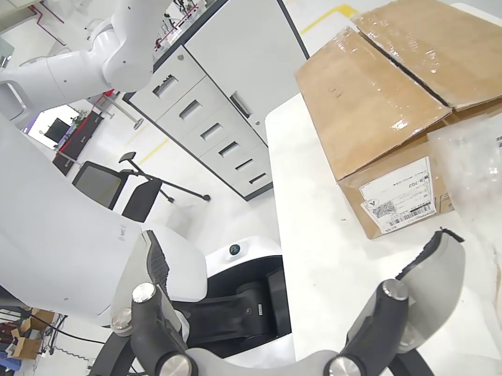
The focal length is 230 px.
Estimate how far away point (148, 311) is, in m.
0.078
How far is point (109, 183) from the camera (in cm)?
146.4
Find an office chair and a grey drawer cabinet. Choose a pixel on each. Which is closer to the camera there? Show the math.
Office chair: pixel (143, 199), depth ≈ 135.2 cm
Grey drawer cabinet: pixel (218, 111), depth ≈ 97.5 cm
Comparison: 97.5 < 135.2
Closer to the camera: grey drawer cabinet
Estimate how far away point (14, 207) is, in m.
0.286
